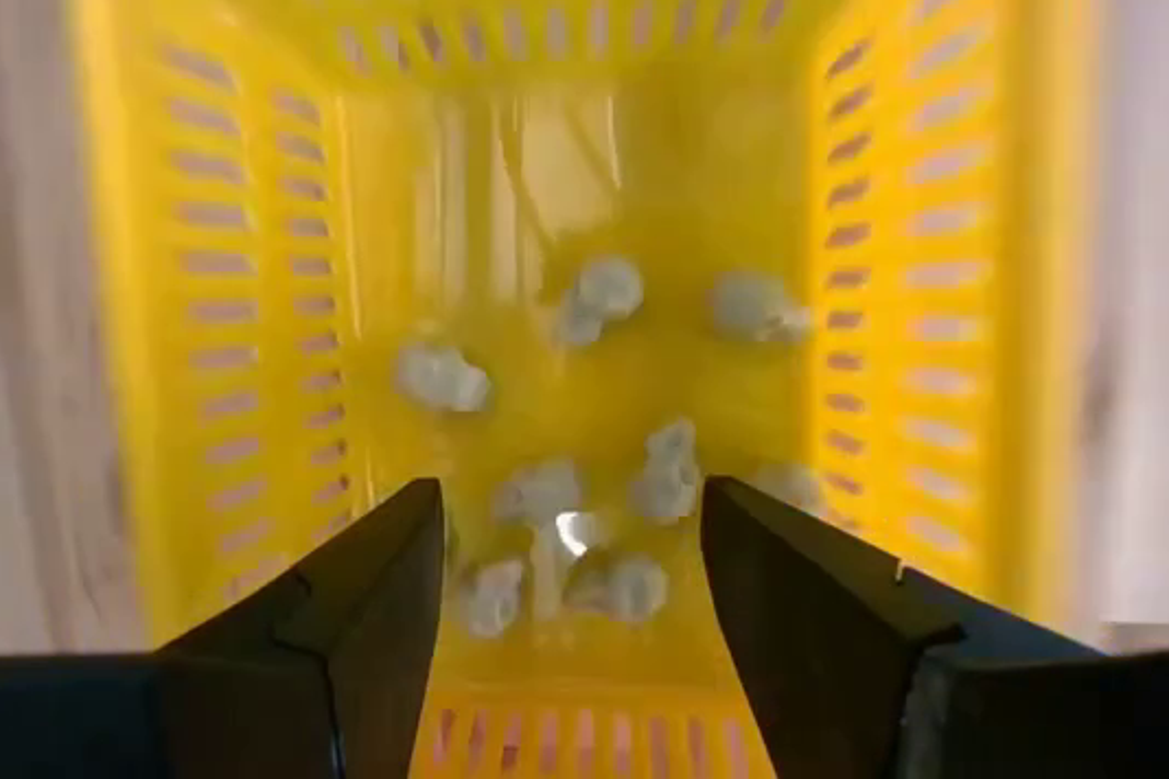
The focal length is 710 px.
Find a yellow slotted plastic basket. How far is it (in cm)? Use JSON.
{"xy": [379, 154], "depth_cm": 13.8}
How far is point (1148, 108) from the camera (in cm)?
12.1
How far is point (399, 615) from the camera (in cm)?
7.9
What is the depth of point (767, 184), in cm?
13.0
